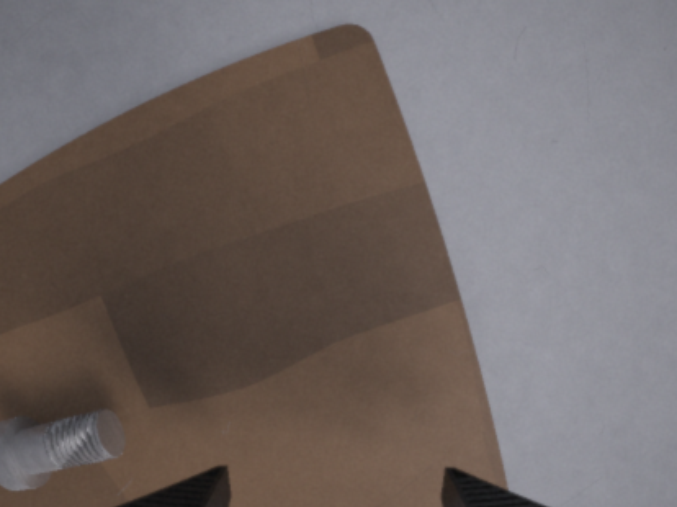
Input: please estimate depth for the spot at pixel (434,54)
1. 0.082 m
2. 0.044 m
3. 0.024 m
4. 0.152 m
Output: 4
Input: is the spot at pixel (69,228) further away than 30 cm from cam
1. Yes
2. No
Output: 2
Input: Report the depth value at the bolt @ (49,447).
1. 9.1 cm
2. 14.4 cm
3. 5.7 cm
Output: 2
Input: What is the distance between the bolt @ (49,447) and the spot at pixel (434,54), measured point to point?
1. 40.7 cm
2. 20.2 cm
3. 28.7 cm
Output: 2
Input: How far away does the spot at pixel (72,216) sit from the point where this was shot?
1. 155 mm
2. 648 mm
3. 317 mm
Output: 1
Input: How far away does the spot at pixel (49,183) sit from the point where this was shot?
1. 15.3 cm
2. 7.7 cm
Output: 1
